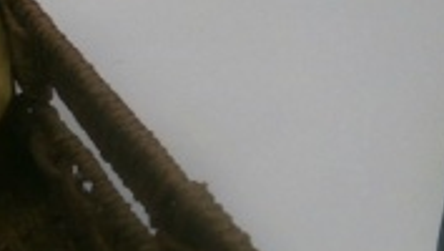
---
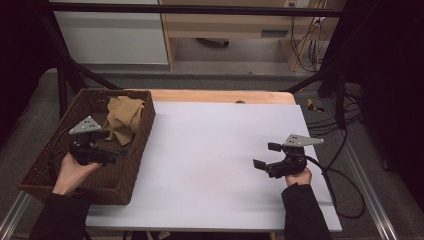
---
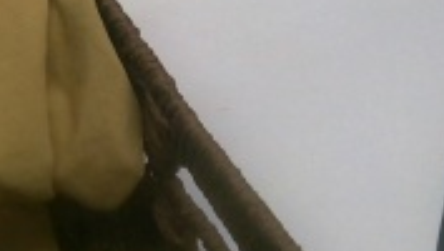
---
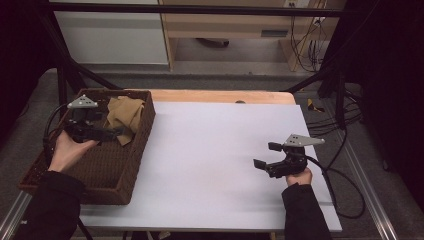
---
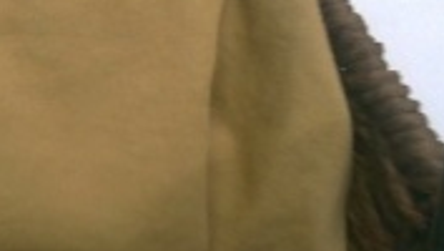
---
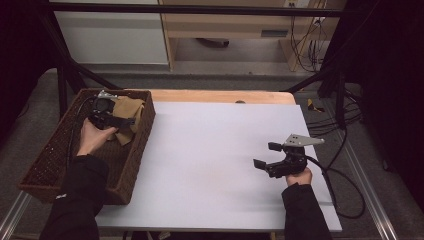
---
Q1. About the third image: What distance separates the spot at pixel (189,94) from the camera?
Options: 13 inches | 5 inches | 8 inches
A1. 13 inches

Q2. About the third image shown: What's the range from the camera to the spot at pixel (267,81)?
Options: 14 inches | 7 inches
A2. 14 inches

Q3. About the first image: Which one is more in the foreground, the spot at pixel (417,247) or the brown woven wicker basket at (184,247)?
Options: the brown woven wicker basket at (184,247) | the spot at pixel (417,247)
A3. the brown woven wicker basket at (184,247)

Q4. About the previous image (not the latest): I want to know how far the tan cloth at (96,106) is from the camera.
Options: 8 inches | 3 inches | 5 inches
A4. 5 inches

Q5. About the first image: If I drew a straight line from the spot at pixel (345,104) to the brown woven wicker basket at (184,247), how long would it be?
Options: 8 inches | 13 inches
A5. 8 inches

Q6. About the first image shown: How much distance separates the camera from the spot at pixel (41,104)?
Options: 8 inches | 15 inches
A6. 8 inches

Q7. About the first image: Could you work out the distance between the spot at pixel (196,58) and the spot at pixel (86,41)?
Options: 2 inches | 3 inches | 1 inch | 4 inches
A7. 3 inches

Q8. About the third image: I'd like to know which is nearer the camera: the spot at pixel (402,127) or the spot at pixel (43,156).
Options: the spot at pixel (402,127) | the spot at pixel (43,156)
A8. the spot at pixel (43,156)

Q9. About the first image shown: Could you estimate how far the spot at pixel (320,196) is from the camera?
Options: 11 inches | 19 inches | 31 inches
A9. 11 inches

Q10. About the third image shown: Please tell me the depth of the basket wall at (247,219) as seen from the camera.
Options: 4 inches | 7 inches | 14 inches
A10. 7 inches

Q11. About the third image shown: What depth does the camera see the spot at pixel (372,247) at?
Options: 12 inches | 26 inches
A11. 12 inches

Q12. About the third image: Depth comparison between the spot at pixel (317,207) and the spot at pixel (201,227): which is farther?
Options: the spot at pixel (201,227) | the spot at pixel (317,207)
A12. the spot at pixel (317,207)

